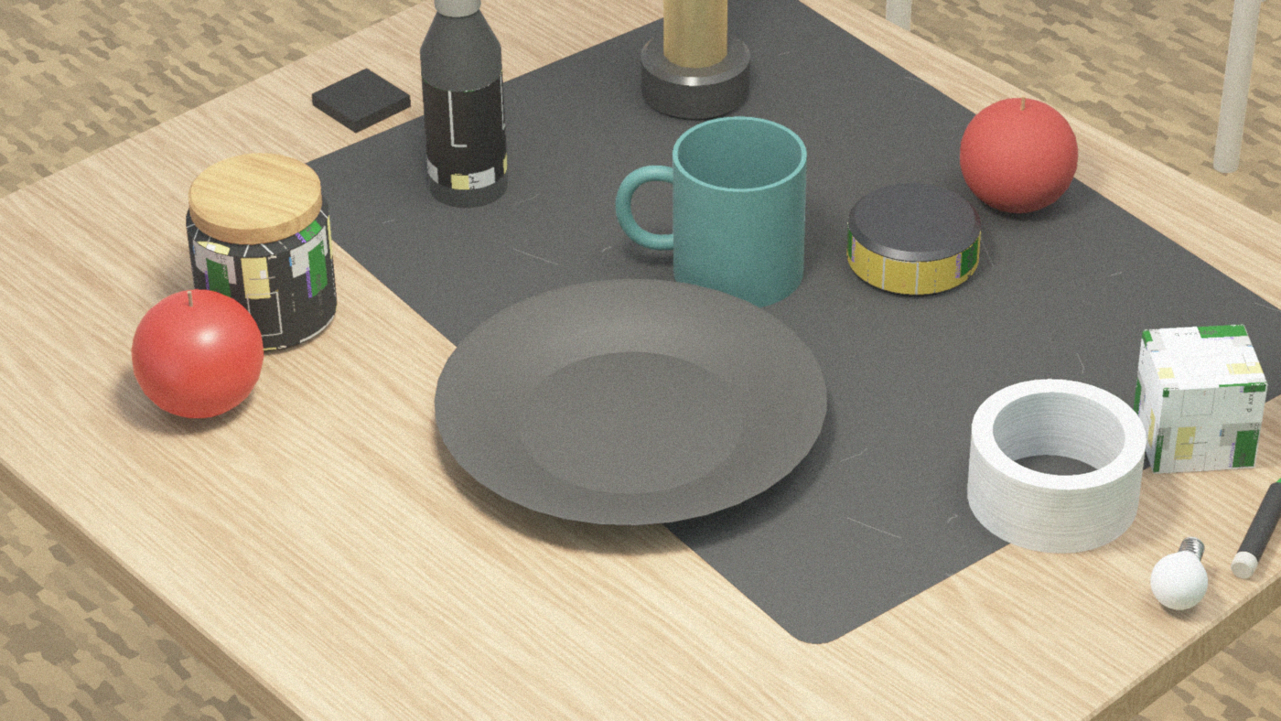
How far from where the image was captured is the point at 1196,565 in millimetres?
1611

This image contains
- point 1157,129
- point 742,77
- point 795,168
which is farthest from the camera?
point 1157,129

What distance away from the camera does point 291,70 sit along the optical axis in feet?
6.818

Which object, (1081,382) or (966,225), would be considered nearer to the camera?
(1081,382)

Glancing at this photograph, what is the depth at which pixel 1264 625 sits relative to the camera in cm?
269.3

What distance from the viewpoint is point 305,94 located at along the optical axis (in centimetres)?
205.3

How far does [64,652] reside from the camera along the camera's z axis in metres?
2.684

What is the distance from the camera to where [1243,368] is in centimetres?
169.2

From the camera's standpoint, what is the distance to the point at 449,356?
177.6 cm

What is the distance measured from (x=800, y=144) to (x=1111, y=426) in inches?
11.13

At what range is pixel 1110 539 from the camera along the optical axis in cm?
166.9

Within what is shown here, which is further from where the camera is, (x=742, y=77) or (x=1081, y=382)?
(x=742, y=77)

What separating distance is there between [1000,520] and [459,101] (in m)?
0.470

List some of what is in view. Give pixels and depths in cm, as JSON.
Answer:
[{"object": "can", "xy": [913, 239], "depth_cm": 184.7}]

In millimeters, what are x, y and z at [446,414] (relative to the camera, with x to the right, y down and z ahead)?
(-116, 32, 1734)

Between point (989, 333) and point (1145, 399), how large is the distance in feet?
0.439

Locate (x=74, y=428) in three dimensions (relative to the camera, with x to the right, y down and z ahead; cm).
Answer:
(-34.2, 4.1, 176.4)

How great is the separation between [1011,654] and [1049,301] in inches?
12.84
